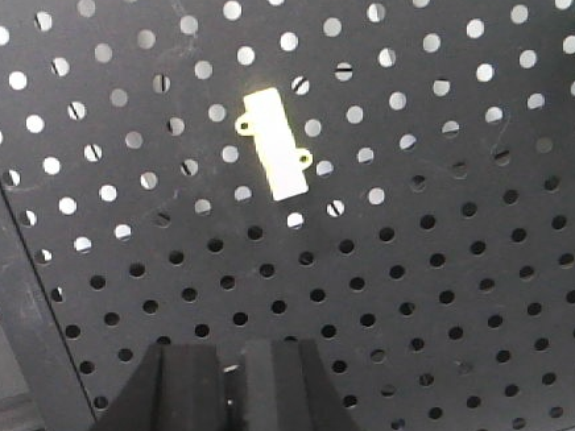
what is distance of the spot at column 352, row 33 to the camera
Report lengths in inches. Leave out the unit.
8.9
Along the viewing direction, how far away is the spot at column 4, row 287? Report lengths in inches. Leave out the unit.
9.0
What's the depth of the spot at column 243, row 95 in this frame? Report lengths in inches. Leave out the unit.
8.9
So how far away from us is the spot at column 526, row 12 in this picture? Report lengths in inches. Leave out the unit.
9.1
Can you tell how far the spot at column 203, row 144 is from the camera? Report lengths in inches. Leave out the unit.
9.0
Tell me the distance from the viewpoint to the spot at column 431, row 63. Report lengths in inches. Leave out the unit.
9.1
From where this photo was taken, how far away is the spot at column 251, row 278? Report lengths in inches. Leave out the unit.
9.5
